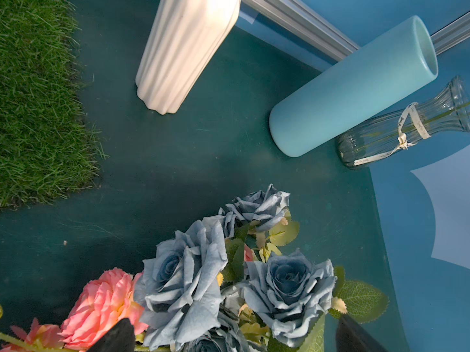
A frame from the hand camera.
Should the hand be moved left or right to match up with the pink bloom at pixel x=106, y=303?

left

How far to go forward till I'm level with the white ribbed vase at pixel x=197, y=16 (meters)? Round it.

approx. 0.13 m

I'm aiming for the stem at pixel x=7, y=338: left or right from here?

left

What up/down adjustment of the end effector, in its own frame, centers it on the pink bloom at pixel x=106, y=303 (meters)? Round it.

0.05 m down

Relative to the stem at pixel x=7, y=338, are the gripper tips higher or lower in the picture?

higher

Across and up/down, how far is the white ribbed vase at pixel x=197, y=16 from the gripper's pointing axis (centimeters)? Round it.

3 cm to the left, 13 cm up

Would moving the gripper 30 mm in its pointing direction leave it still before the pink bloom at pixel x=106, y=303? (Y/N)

Y

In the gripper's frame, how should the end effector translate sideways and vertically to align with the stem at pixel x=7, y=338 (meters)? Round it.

0.16 m to the left, 0.06 m down

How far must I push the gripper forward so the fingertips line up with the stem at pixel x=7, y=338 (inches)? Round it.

approx. 1 in

